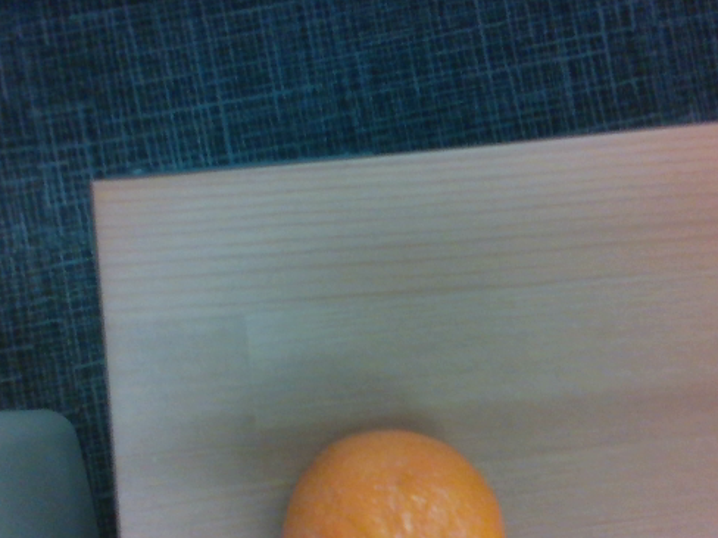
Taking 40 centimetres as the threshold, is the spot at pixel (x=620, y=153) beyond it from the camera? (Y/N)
N.
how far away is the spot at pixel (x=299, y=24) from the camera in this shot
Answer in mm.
Around 661 millimetres.
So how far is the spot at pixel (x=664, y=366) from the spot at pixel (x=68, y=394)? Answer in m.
About 0.505 metres.
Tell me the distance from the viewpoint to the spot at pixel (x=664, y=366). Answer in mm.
Around 232 millimetres.
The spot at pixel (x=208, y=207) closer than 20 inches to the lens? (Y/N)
Y.
